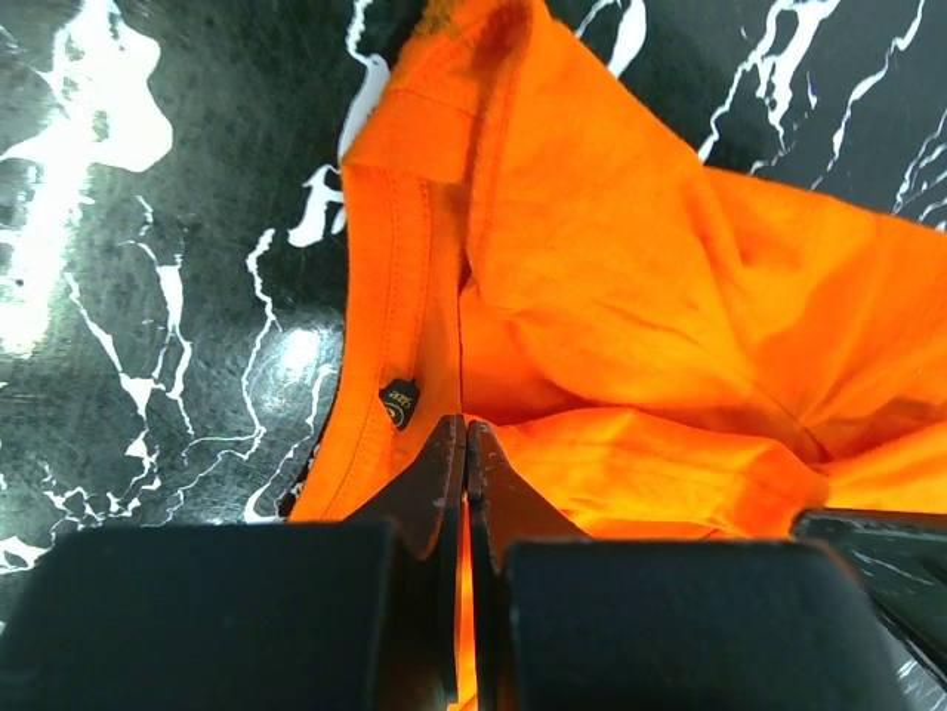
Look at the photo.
<question>Which is it in the photo: is the orange cloth at [702, 351] to the left or to the right of the small dark label?
a) right b) left</question>
<answer>a</answer>
<question>From this view, does the small dark label appear narrower than 1 in?
a) No b) Yes</question>
<answer>b</answer>
